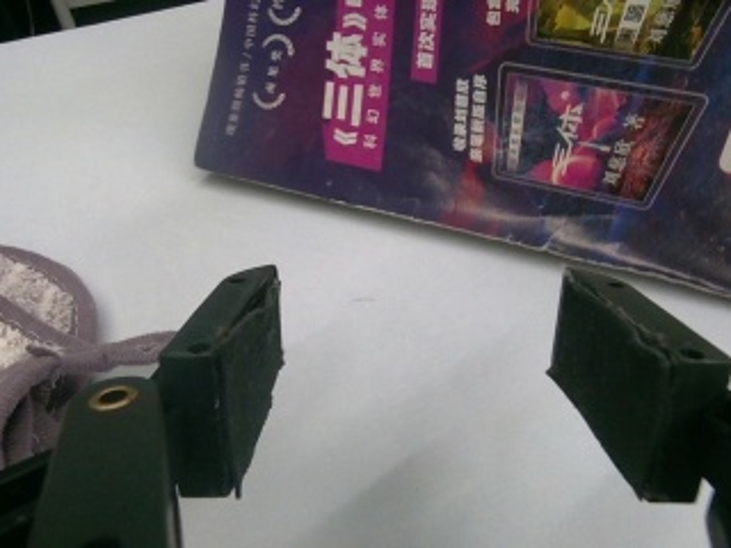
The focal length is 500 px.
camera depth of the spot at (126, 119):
25.9 cm
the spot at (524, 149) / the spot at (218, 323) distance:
14.6 cm
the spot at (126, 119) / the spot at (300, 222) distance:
12.8 cm
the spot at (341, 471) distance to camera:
13.7 cm
